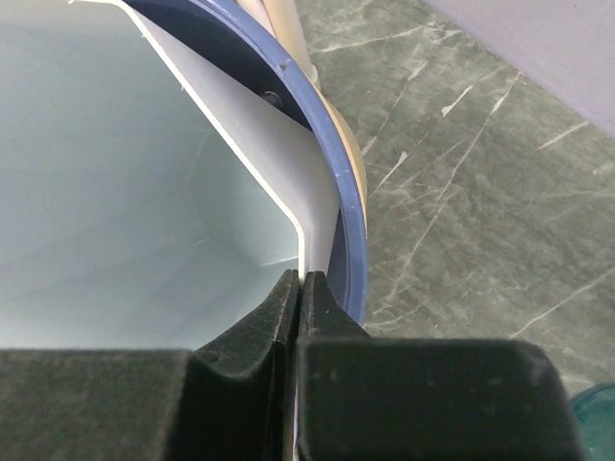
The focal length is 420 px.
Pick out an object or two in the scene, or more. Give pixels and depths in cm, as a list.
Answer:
- large container (77, 172): 25.5 cm

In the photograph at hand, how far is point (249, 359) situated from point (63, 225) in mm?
238

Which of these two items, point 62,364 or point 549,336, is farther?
point 549,336

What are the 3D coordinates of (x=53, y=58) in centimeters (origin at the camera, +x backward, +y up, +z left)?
(-18.5, 7.4, 11.0)

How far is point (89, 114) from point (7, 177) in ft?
0.184

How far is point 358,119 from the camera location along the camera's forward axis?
19.30 inches

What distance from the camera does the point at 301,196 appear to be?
149 mm

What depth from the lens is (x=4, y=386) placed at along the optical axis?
3.2cm

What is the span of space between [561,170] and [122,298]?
44.7 centimetres

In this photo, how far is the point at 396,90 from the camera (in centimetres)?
48.9

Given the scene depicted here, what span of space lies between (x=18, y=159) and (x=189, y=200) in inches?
4.61

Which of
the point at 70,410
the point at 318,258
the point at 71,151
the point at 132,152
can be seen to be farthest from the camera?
the point at 132,152

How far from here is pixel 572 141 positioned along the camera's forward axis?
45.2cm

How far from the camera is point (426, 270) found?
0.452 meters

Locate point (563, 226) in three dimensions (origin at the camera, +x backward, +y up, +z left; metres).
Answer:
(-0.439, 0.005, -0.274)

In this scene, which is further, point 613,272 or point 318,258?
point 613,272

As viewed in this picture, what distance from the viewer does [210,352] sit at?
0.254 feet

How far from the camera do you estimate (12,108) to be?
20.1 centimetres
